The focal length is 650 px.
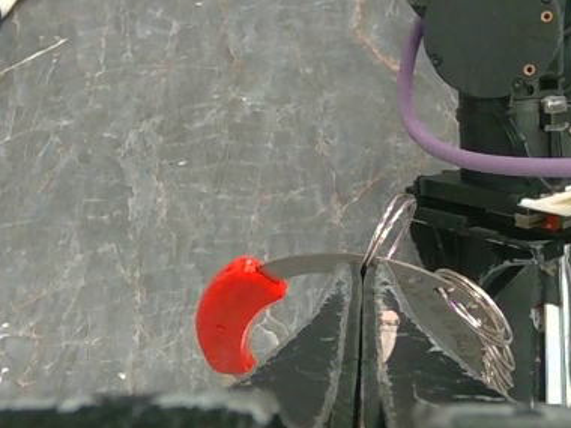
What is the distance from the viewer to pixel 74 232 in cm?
48.8

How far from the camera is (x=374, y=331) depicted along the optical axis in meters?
0.101

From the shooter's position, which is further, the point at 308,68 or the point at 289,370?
the point at 308,68

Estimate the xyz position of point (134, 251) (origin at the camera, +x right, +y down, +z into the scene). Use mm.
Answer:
(-104, 26, 476)

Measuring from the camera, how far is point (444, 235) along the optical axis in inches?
14.57

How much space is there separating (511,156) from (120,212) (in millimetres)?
294

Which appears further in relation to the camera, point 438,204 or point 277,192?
point 277,192

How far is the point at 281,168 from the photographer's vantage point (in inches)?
19.91

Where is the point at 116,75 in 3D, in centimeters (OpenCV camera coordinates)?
(-14.2, -11.9, 57.6)

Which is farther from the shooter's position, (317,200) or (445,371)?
(317,200)

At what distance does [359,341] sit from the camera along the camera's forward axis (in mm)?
99

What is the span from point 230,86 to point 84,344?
24.1cm

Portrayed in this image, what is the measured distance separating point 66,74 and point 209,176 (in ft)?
0.568

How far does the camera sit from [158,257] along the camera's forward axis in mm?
471

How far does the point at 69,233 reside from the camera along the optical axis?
0.489 metres

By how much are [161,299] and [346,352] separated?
1.220ft

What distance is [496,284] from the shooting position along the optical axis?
1.242ft
